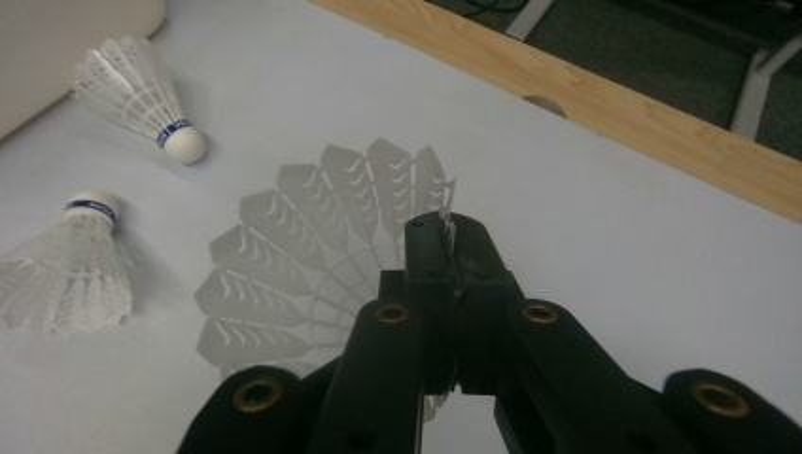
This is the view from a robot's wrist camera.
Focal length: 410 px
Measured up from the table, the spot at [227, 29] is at 0 cm.
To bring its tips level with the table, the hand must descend 14 cm.
